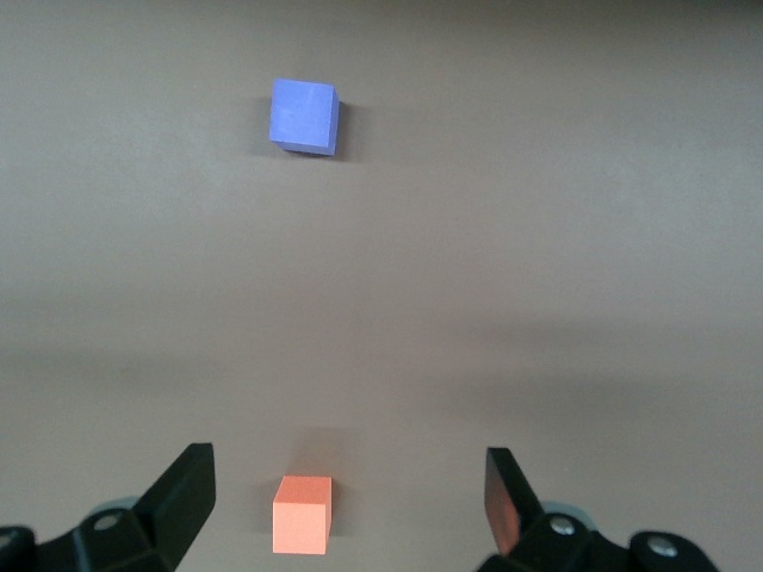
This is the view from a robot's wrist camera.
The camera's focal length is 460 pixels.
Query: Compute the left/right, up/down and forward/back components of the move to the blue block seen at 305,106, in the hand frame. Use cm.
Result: 6.5 centimeters to the left, 20.5 centimeters up and 32.1 centimeters forward
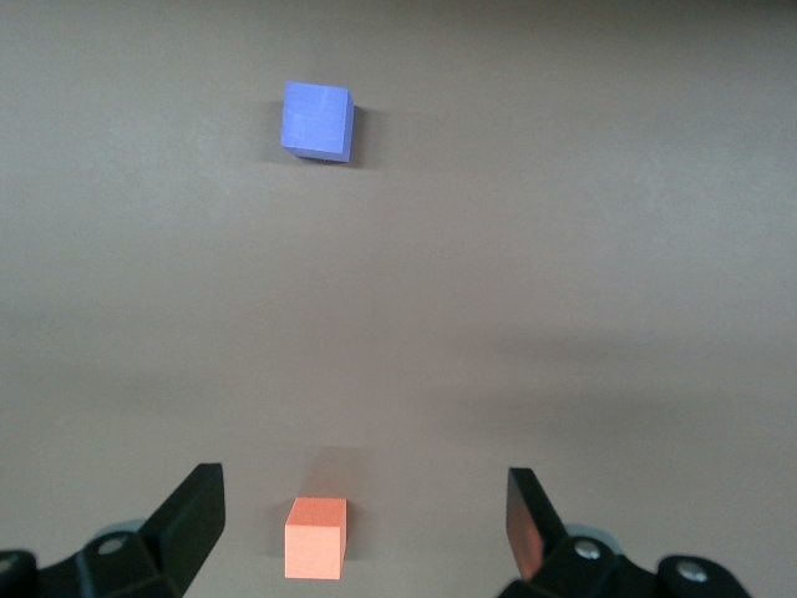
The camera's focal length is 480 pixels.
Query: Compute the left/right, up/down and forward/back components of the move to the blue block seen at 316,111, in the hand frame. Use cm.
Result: 6.7 centimeters to the left, 20.5 centimeters up and 32.0 centimeters forward
